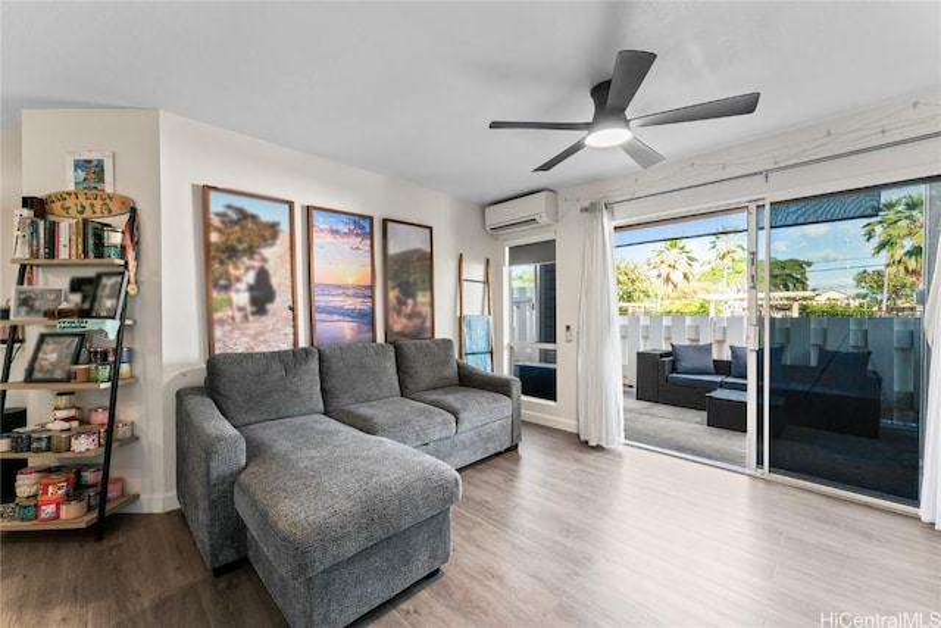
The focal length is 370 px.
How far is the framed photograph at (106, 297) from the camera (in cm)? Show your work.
Endpoints: (113, 271), (105, 318)
Actual size ≈ 28.4 cm
Size in the image = √((113 - 105)² + (318 - 271)²) = 48 px
Distance = focal length · actual size / size in the image = 370 · 28.4 / 48 = 218.9 cm
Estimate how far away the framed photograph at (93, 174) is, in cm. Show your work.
Endpoints: (67, 171), (114, 171)
Actual size ≈ 28.3 cm
Size in the image = 114 - 67 = 47 px
Distance = focal length · actual size / size in the image = 370 · 28.3 / 47 = 222.8 cm
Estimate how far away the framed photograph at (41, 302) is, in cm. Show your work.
Endpoints: (11, 301), (62, 303)
Actual size ≈ 28.6 cm
Size in the image = √((62 - 11)² + (303 - 301)²) = 51 px
Distance = focal length · actual size / size in the image = 370 · 28.6 / 51 = 207.5 cm
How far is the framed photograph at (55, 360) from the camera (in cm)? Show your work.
Endpoints: (23, 381), (85, 333)
Actual size ≈ 44.6 cm
Size in the image = √((85 - 23)² + (381 - 333)²) = 78 px
Distance = focal length · actual size / size in the image = 370 · 44.6 / 78 = 211.6 cm
